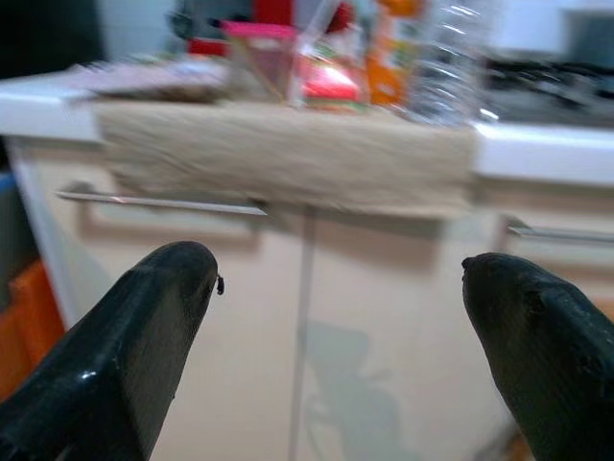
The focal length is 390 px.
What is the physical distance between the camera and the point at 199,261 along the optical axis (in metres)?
0.091

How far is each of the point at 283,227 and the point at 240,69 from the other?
0.157m

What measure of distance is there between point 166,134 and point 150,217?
0.095 m

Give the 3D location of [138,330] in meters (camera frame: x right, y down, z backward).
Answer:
(-0.027, 0.017, -0.063)

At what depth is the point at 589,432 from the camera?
61mm

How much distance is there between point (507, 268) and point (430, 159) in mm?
262

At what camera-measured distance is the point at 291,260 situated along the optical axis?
41.6cm

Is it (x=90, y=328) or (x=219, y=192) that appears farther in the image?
(x=219, y=192)

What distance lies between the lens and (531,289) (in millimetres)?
74

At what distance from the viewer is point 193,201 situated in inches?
14.86

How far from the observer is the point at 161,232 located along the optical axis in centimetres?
41.0

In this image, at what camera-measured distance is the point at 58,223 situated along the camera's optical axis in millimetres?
426

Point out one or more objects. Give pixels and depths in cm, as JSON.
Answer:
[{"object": "cream cabinet doors", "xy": [308, 318], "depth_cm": 44.8}]

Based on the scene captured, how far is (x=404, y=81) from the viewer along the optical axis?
0.369 meters

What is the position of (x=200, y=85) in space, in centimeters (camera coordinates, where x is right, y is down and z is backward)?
(-9.6, -13.0, -36.1)

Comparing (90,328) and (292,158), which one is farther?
(292,158)

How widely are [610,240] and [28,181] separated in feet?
1.847

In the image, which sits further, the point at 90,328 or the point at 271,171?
the point at 271,171
